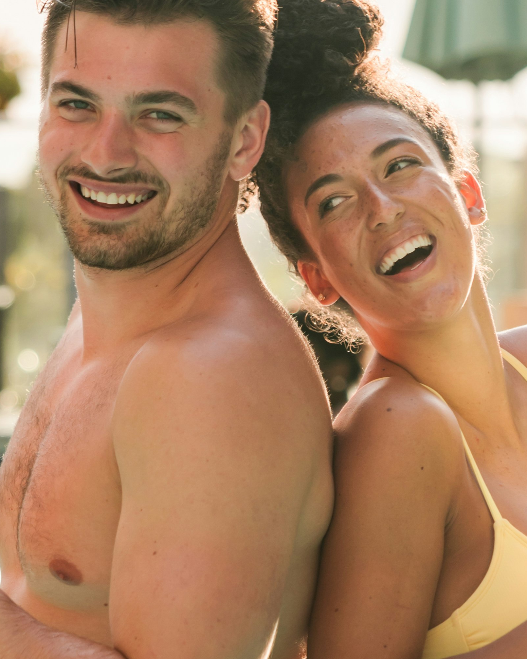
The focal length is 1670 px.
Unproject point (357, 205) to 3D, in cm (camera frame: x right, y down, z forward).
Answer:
(16, -21, 282)

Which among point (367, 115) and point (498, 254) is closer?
point (367, 115)

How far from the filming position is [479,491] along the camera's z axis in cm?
281

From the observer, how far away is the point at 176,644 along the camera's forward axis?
2.33 m

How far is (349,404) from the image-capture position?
2.87 metres

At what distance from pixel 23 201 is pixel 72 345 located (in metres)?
8.55

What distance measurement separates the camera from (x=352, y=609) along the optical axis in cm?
265

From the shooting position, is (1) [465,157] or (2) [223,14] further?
(1) [465,157]

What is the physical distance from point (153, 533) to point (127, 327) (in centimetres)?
50

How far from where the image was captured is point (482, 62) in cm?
985

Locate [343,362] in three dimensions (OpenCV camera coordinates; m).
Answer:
(0.23, 0.10, 4.89)

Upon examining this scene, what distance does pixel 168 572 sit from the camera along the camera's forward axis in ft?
7.71

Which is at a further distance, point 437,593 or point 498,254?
point 498,254

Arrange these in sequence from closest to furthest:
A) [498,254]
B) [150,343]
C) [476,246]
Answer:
[150,343]
[476,246]
[498,254]

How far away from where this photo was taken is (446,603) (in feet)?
9.12

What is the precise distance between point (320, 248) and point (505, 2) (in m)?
6.97

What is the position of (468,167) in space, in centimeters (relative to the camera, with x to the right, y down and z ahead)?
(39, -30, 314)

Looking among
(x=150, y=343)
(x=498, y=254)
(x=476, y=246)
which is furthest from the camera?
(x=498, y=254)

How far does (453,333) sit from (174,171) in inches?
26.0

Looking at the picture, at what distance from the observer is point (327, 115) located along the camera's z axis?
9.47ft

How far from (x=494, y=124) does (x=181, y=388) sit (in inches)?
352

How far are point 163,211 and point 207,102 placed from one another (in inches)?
7.2

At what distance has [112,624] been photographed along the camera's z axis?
2429 millimetres
